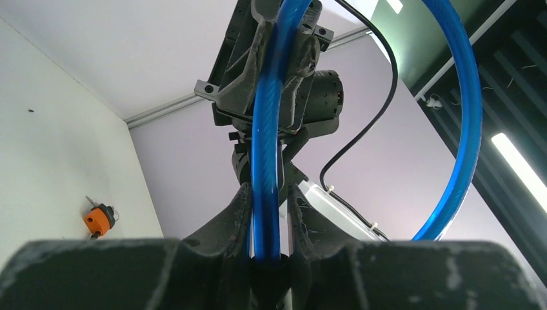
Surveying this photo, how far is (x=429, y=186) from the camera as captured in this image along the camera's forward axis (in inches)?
34.37

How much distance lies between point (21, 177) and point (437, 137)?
1.054 m

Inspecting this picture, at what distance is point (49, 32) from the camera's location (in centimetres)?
54.2

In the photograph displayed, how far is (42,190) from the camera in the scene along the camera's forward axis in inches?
15.28

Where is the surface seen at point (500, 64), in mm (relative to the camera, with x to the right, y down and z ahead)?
(1444, -583, 1758)

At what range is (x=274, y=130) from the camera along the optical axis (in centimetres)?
12.4

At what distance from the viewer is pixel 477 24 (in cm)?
166.1

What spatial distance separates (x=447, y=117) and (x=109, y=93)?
8.130ft

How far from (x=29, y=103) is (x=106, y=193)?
20.7 centimetres

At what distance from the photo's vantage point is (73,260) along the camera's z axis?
34 millimetres

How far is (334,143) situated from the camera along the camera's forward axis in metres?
0.906

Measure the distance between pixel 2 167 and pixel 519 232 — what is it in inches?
105.61

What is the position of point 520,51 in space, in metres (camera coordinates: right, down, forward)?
(1.469, -0.620, 1.641)

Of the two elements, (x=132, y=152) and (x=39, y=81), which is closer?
(x=39, y=81)

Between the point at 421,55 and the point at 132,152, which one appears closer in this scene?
the point at 132,152

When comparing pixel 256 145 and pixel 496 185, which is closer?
pixel 256 145

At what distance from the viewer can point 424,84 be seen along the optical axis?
7.210 ft
